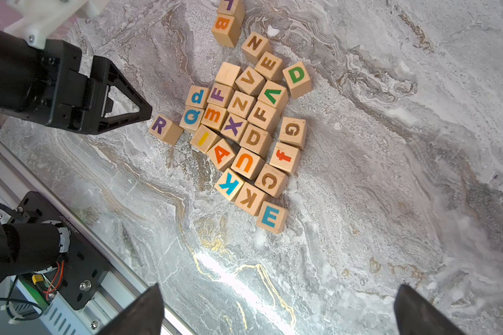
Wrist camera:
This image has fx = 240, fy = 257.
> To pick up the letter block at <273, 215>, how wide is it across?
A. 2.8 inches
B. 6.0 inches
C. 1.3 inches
C
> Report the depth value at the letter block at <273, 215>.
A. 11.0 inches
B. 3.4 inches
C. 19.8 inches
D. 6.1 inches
A
